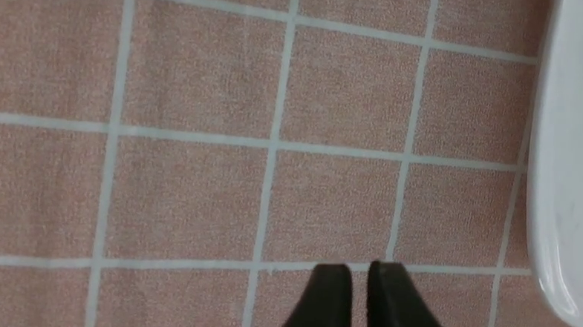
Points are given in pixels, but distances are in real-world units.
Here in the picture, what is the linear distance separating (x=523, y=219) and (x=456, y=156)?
0.041m

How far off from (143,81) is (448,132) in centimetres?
10.5

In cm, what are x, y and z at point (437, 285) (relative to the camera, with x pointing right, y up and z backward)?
(5.3, -4.4, -24.3)

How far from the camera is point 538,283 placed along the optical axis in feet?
0.780

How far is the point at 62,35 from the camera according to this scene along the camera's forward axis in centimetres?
18.5

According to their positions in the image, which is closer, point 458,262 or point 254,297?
point 254,297

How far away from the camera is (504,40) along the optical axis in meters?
0.233

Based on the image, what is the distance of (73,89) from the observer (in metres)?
0.189

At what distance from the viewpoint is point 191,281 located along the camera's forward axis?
0.212 meters

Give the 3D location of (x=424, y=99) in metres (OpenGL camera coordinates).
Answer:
(0.045, 0.022, -0.226)

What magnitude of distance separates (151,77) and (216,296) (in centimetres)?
7.2

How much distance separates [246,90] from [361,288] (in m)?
0.080

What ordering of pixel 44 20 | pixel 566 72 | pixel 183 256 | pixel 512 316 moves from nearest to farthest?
pixel 44 20 → pixel 183 256 → pixel 566 72 → pixel 512 316

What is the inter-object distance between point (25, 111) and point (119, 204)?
0.036 metres

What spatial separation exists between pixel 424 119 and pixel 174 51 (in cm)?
8.7

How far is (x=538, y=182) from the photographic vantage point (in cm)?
22.6

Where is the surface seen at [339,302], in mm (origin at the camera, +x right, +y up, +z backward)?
(7, -20, -99)

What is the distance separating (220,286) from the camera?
0.215 m

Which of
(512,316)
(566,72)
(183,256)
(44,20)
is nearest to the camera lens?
(44,20)

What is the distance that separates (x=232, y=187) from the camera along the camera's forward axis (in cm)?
20.9

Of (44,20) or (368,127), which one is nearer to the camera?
(44,20)

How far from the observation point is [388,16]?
21.6cm
